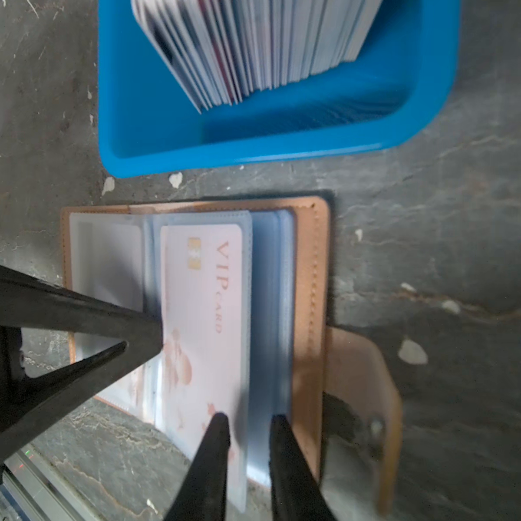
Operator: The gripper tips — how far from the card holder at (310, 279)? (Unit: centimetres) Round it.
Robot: 5 centimetres
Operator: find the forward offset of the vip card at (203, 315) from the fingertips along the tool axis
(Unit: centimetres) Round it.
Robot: 3 centimetres
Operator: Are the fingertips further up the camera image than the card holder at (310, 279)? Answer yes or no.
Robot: no
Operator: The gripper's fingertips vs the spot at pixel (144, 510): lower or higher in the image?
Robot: higher
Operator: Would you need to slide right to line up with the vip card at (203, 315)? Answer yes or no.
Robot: no
